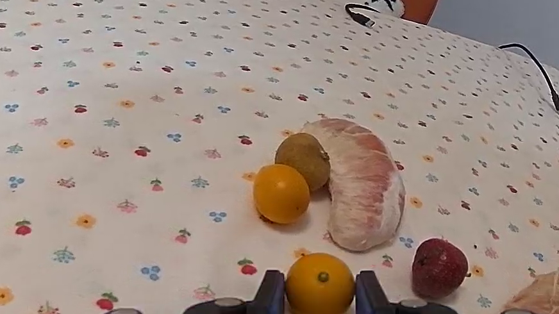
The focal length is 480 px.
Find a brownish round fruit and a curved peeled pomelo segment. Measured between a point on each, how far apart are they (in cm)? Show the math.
Brownish round fruit: at (302, 161), depth ≈ 21.9 cm
Curved peeled pomelo segment: at (366, 182), depth ≈ 22.6 cm
Difference in the image plane ≈ 3.1 cm
Depth difference = 22.6 - 21.9 = 0.7 cm
Distance = sqrt(difference in the image plane^2 + depth difference^2) = sqrt(3.1^2 + 0.7^2) = 3.2 cm
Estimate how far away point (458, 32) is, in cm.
167.4
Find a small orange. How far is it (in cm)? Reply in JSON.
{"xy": [319, 288], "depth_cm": 15.5}
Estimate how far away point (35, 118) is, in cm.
20.6
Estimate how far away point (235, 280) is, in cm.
17.4
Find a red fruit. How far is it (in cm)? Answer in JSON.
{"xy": [440, 268], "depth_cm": 19.0}
